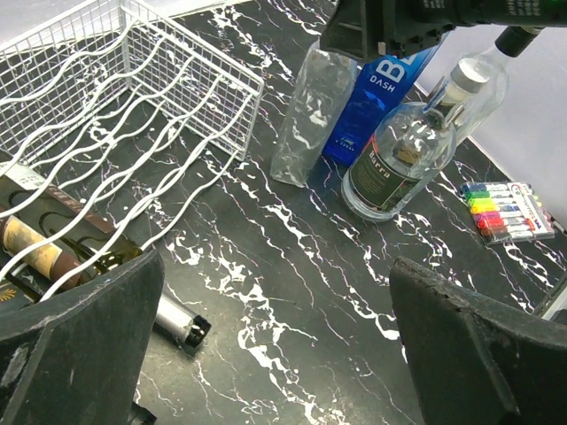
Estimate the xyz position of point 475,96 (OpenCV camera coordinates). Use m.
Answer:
(0.192, -0.116, 0.384)

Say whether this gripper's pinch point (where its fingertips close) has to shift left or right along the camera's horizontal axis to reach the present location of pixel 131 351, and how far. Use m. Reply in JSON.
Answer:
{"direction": "left", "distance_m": 0.044}

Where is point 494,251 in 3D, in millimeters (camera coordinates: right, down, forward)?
(317, 58, 574)

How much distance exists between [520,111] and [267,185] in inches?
17.98

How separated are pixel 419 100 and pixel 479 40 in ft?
0.430

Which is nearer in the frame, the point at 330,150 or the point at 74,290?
the point at 74,290

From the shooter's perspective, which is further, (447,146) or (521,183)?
(521,183)

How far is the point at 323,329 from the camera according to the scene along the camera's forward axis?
0.446 m

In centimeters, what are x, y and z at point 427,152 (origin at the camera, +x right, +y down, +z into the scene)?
(16.0, -6.7, 42.8)

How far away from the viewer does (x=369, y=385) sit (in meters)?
0.429

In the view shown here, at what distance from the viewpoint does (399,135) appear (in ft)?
1.417

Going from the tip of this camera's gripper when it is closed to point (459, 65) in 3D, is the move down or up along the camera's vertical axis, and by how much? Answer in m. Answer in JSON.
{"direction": "up", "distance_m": 0.160}

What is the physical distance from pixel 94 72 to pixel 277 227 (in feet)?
1.132

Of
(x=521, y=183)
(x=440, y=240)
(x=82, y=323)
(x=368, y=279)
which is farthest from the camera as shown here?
(x=521, y=183)

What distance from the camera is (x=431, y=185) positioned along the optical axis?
60.6 cm

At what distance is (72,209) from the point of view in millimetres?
361

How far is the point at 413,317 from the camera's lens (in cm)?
12.3

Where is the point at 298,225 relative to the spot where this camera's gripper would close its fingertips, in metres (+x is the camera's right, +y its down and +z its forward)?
(0.023, -0.002, 0.357)

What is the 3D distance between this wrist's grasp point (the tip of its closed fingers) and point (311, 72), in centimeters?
28.2

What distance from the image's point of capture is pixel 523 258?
1.907 ft

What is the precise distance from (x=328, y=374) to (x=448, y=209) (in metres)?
0.322

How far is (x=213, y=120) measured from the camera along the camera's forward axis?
55.4 centimetres

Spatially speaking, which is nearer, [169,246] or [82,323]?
[82,323]

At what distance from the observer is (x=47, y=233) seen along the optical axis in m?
0.342

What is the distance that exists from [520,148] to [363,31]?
52.2 centimetres

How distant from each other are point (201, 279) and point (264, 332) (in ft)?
0.306

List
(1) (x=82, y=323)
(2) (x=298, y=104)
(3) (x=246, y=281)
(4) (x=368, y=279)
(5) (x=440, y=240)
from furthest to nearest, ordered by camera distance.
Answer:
(5) (x=440, y=240)
(4) (x=368, y=279)
(3) (x=246, y=281)
(2) (x=298, y=104)
(1) (x=82, y=323)
